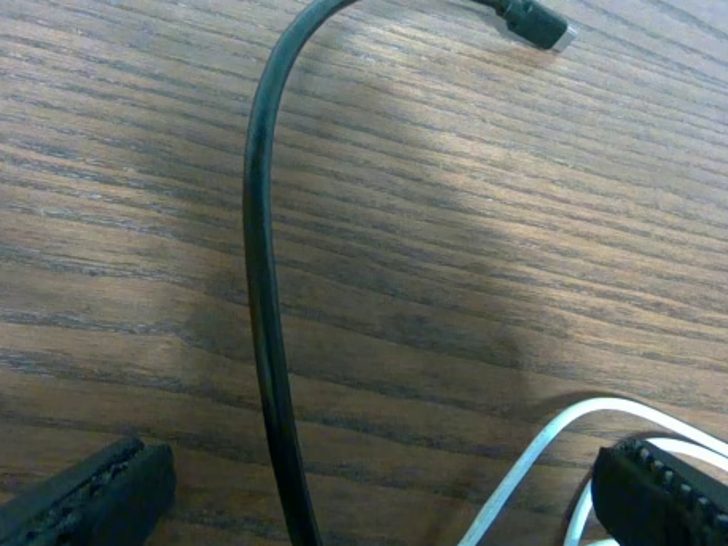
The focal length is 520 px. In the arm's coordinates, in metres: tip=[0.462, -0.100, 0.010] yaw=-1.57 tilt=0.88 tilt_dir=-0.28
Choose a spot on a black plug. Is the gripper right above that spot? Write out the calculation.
Black plug: at (550, 34)
Spot straight below the gripper: (352, 473)
Gap right in the image ≈ 0.060 m
Gap up in the image ≈ 0.139 m
Image right, in the arm's axes = (cos(yaw), sin(yaw)) = (cos(-1.57), sin(-1.57)) = (0.001, -1.000)
Image up, in the arm's axes = (-sin(yaw), cos(yaw)) = (1.000, 0.001)
Move = gap right * image right + gap up * image up = 0.060 * (0.001, -1.000) + 0.139 * (1.000, 0.001) = (0.139, -0.060) m
Target = tip + move = (0.462, -0.100) + (0.139, -0.060) = (0.601, -0.160) m
Length of the move = sqrt(0.139^2 + (-0.060)^2) = 0.151 m
Lined up (within 0.02 m)? 0.151 >= 0.02, so no
